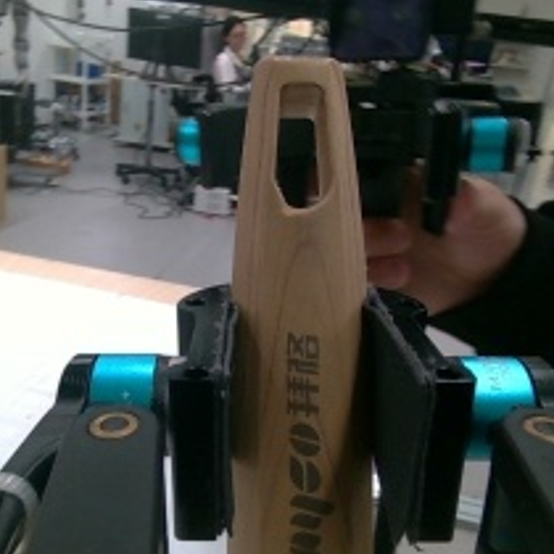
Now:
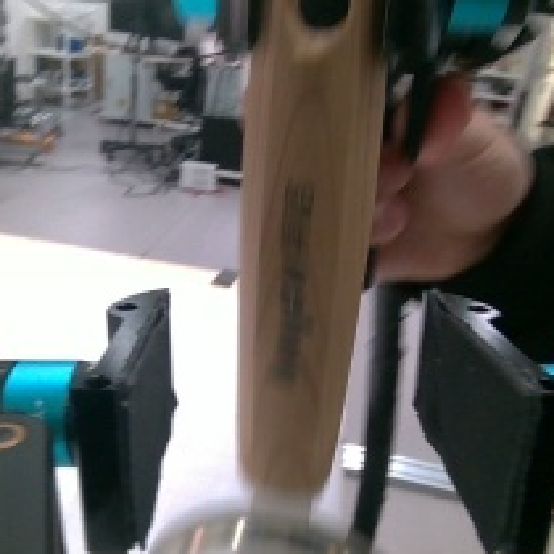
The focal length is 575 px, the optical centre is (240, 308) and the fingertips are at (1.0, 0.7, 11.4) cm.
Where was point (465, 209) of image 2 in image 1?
[468, 259]
